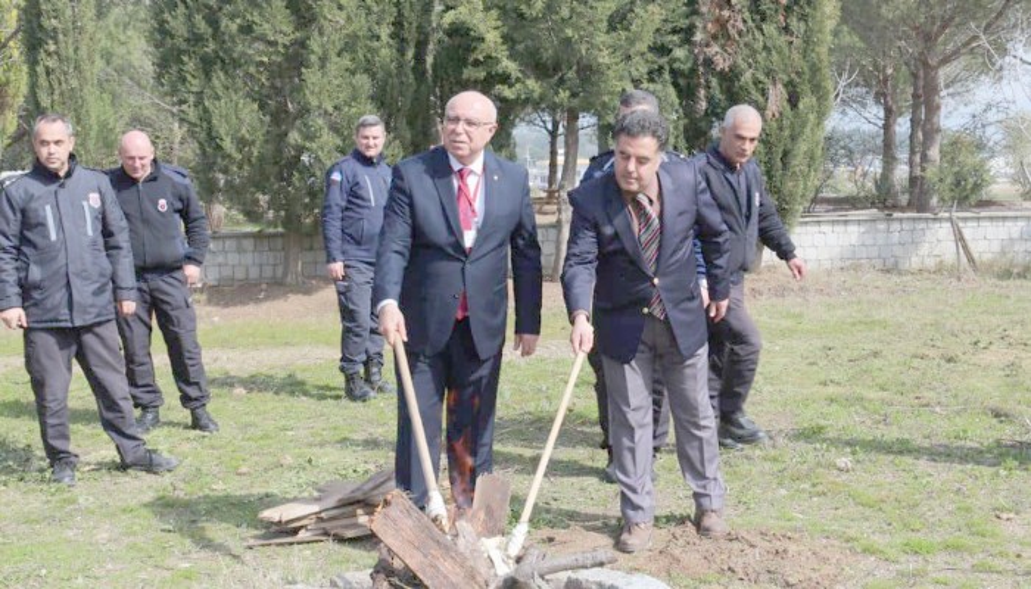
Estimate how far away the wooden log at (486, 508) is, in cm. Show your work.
Edges: (499, 471), (483, 537)
Physical size ≈ 29.6 cm
Size in pixels = √((499 - 483)² + (537 - 471)²) = 68 px
Focal length ≈ 1200 px
Depth = focal length × physical size / size in pixels = 1200 × 29.6 / 68 = 522.4 cm
